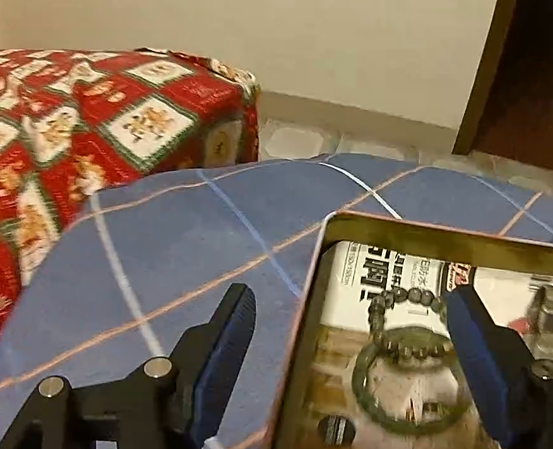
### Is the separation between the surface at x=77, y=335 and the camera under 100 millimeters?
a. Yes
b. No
b

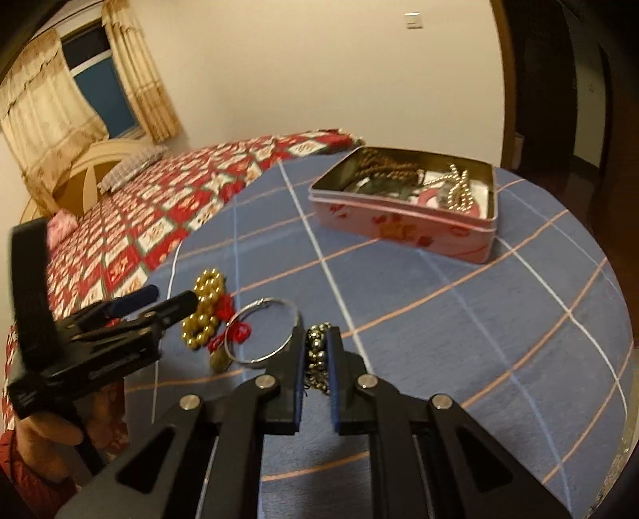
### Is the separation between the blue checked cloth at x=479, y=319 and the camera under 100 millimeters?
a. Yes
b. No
b

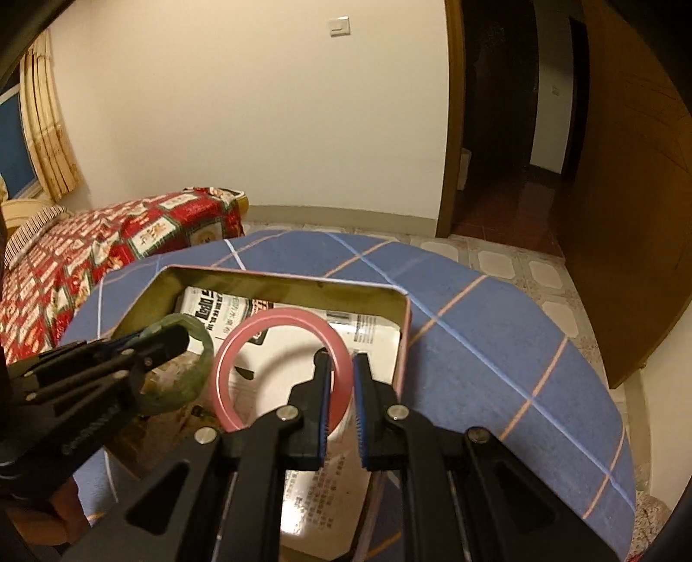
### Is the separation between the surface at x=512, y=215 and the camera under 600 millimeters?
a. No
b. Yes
a

